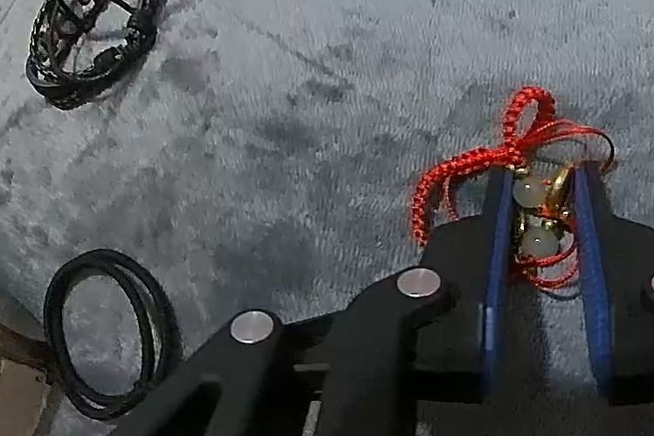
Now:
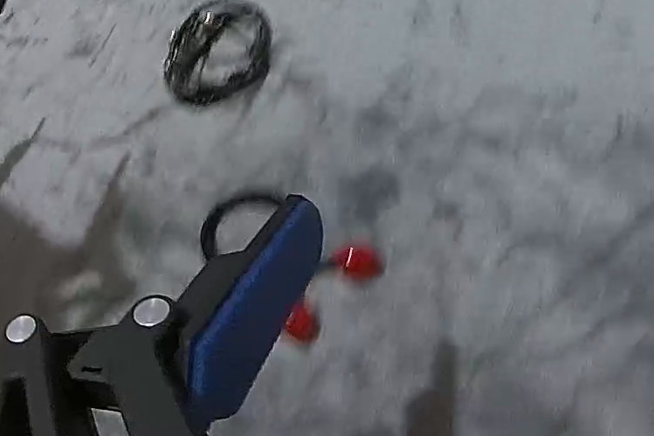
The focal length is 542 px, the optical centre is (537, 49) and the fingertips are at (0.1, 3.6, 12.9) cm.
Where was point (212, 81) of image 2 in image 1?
[82, 66]
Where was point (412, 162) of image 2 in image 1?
[338, 217]
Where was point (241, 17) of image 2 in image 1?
out of view
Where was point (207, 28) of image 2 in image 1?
out of view
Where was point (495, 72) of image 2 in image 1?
[494, 52]
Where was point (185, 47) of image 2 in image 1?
[57, 18]
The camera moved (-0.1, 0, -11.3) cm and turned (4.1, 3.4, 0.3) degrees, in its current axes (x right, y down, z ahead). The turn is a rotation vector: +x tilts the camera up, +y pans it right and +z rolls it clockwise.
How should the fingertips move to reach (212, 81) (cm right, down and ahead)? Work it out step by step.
In image 1: (82, 66)
Lens distortion: too large to triangulate
Depth ≈ 24.7 cm
Right of the camera ≈ -17.1 cm
Down from the camera ≈ 1.7 cm
From the fingertips = (right, down, depth) - fingertips = (-17.1, 1.7, 24.7) - (0.1, 3.6, 12.9) = (-17.2, -1.9, 11.8) cm
Is that point where the fingertips would close? no
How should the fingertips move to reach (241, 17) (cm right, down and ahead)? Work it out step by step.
In image 1: out of view, so can't triangulate
Depth ≈ 27.5 cm
Right of the camera ≈ -16.9 cm
Down from the camera ≈ -1.8 cm
From the fingertips = (right, down, depth) - fingertips = (-16.9, -1.8, 27.5) - (0.1, 3.6, 12.9) = (-17.0, -5.4, 14.6) cm
Is that point where the fingertips would close? no
